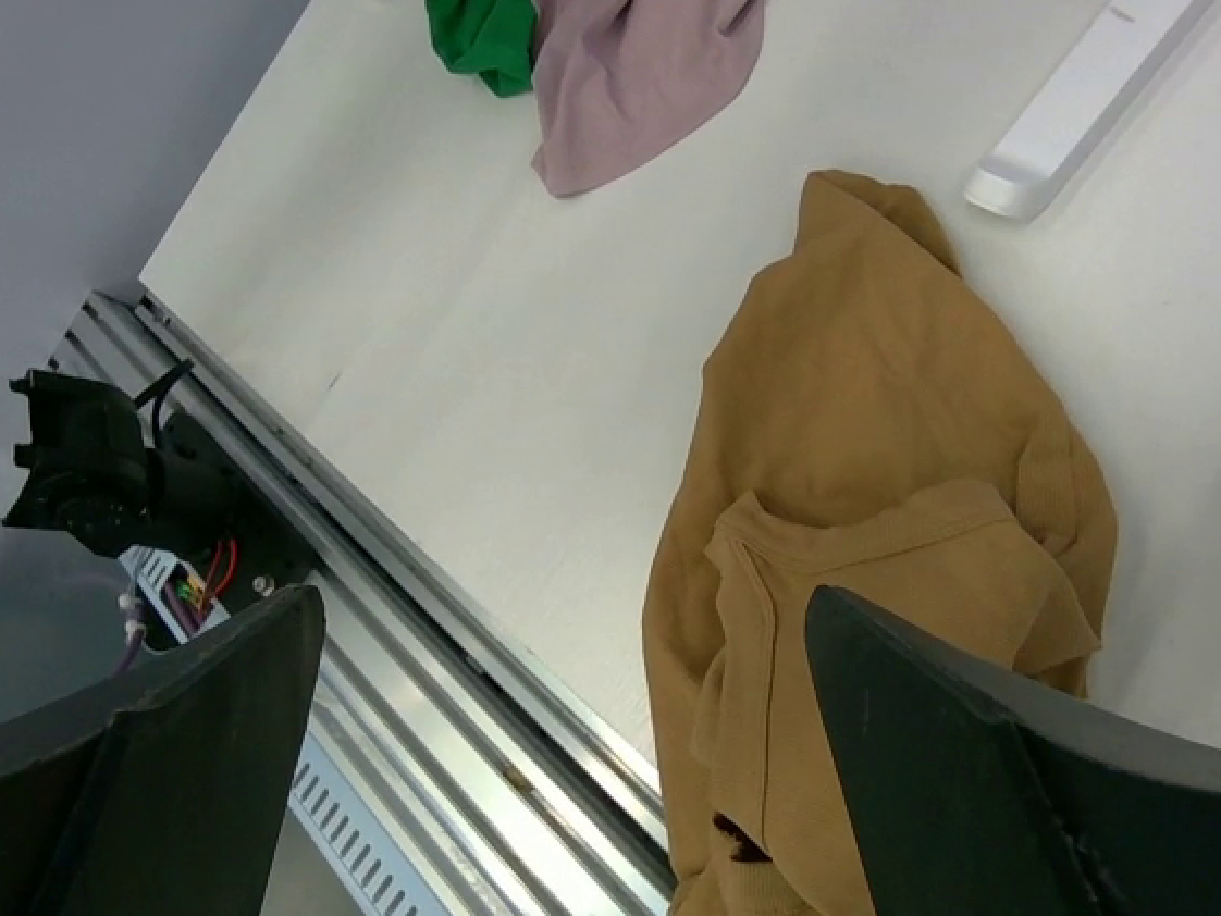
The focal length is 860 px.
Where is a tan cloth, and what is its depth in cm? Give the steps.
Pixel: (884, 451)
Edges: (661, 548), (1084, 658)
Span in the image = √((1084 - 661)² + (658 - 548)²) = 437 px
Physical span ≈ 17.6 cm
Depth = focal length · physical span / span in the image = 860 · 17.6 / 437 = 34.6 cm
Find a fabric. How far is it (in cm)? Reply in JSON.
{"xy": [647, 46], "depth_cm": 49.0}
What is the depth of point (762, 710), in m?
0.30
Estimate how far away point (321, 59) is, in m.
0.67
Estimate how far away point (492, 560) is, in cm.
47.0
